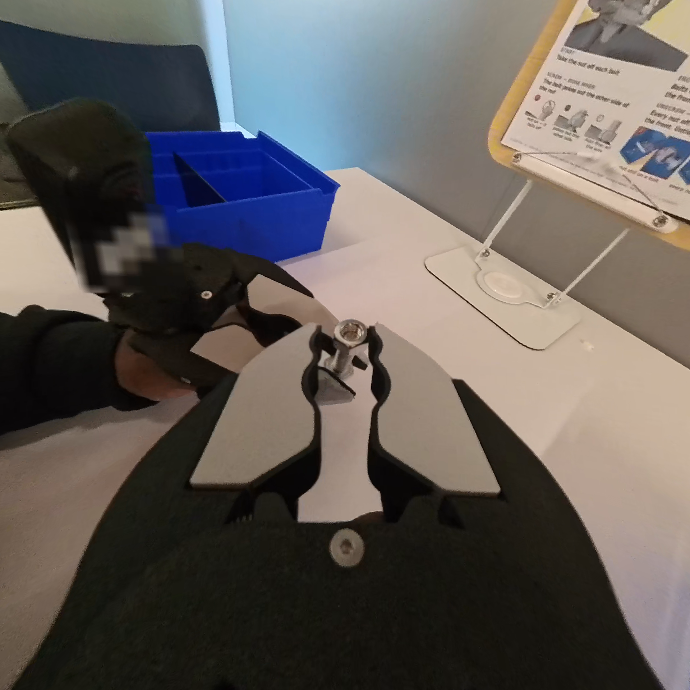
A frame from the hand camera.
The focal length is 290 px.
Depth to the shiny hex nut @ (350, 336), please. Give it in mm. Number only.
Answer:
144
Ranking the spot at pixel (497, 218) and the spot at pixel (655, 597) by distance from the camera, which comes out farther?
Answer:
spot at pixel (497, 218)
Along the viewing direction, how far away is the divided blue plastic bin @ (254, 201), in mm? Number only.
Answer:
319
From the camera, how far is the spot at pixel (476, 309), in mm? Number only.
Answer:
427
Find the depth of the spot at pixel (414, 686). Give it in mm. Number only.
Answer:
36
